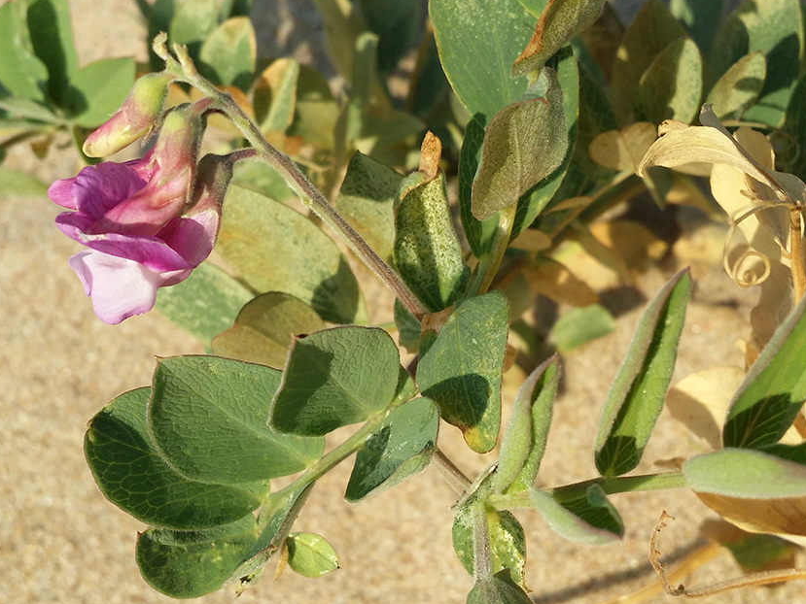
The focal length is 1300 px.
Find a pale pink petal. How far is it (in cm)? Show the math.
Pixel: (116, 285)
Opposite edges: (68, 260), (153, 304)
Span in the image = sqrt((153 - 68)^2 + (304 - 260)^2) = 96 px
True span: about 1.1 cm
Distance = focal length * true span / span in the image = 1300 * 1.1 / 96 = 14.9 cm
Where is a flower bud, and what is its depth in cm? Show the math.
Pixel: (131, 117)
Opposite edges: (91, 157), (170, 74)
Span in the image = sqrt((170 - 91)^2 + (157 - 74)^2) = 115 px
True span: about 1.4 cm
Distance = focal length * true span / span in the image = 1300 * 1.4 / 115 = 15.8 cm
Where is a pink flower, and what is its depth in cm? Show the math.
Pixel: (142, 219)
Opposite edges: (92, 310), (199, 118)
Span in the image = sqrt((199 - 92)^2 + (310 - 118)^2) = 220 px
True span: about 2.6 cm
Distance = focal length * true span / span in the image = 1300 * 2.6 / 220 = 15.4 cm
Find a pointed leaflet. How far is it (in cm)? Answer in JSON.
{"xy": [476, 10], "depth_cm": 18.3}
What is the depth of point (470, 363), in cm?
16.6
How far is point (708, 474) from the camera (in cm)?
14.4
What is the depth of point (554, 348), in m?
0.266
